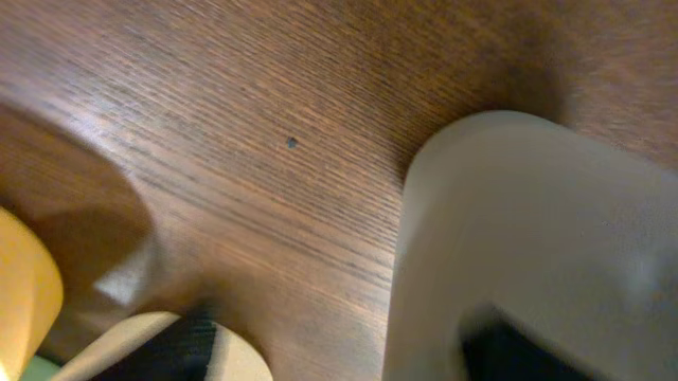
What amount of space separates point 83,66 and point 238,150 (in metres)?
0.06

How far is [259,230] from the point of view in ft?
0.49

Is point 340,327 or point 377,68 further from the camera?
point 340,327

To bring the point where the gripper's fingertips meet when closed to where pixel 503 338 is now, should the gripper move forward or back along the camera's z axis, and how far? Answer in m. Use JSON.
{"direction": "back", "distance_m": 0.028}

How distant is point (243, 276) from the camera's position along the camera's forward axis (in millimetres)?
163

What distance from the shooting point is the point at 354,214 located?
13.9 cm

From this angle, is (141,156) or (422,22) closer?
(422,22)

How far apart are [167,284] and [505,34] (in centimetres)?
17.8

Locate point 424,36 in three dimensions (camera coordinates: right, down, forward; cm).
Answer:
(2.6, -4.8, 10.5)

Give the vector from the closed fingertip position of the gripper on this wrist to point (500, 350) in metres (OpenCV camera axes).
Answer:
(0.032, -0.003, -0.030)

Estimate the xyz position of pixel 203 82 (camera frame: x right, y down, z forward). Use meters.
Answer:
(-0.047, -0.038, 0.119)

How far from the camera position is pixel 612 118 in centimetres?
11.1

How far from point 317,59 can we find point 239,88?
29 mm

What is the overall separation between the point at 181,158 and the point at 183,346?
0.276 ft

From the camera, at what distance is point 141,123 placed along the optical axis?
0.13 meters

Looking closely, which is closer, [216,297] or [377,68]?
[377,68]

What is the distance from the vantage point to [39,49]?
0.392 ft

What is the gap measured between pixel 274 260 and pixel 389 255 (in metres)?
0.05

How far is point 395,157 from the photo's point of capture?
12.6 cm

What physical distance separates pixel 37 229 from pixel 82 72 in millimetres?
89

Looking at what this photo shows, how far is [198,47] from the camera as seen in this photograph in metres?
0.11

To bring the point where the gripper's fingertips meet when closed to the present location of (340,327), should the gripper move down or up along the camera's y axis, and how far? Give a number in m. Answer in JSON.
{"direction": "down", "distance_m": 0.035}

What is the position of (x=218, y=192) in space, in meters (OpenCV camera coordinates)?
(-0.050, 0.000, 0.141)

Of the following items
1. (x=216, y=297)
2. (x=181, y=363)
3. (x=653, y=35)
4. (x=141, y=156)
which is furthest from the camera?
(x=216, y=297)

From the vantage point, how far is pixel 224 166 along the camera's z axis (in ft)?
0.44

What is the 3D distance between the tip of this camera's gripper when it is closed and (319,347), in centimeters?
10.1

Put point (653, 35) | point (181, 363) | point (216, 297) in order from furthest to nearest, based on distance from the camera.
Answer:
1. point (216, 297)
2. point (653, 35)
3. point (181, 363)
